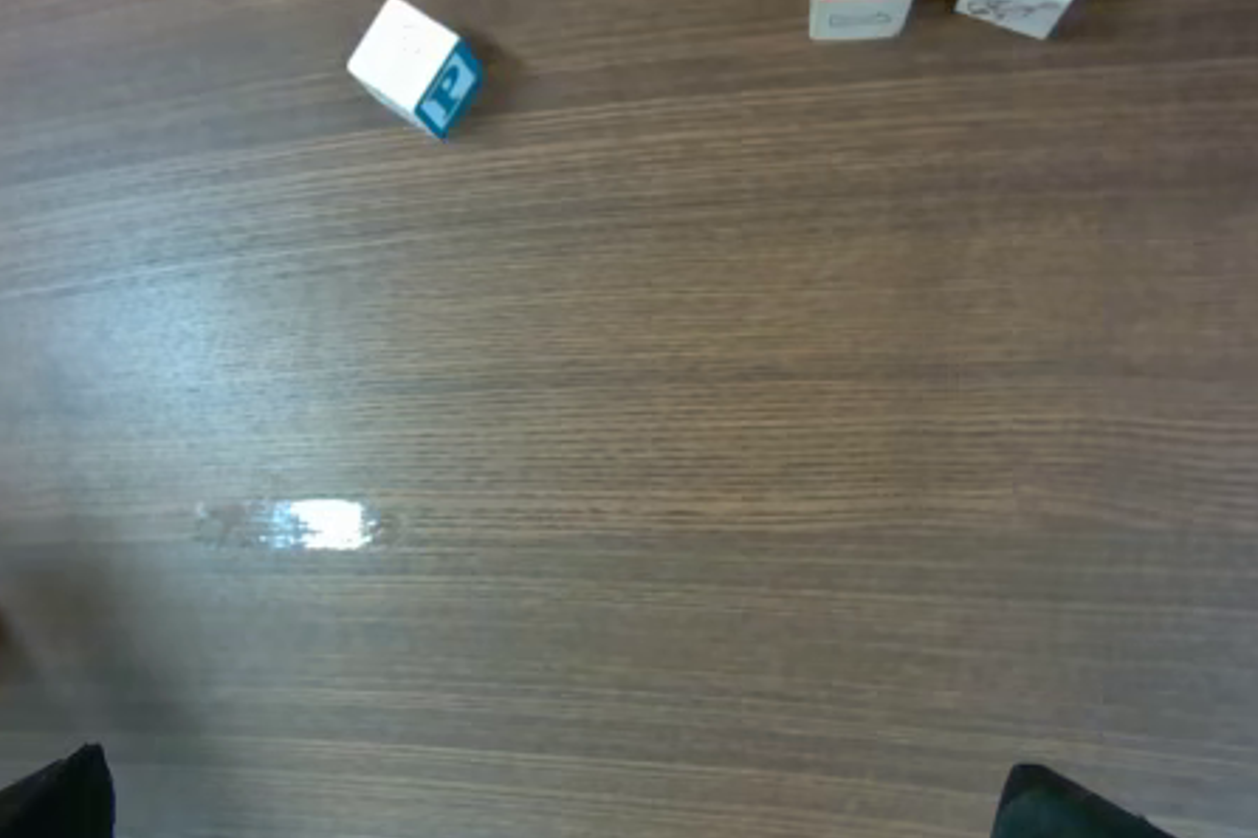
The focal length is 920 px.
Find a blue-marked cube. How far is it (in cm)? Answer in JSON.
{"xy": [413, 63], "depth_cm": 31.2}
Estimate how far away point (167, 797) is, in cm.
36.8
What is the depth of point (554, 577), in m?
0.33
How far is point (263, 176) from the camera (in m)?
0.36
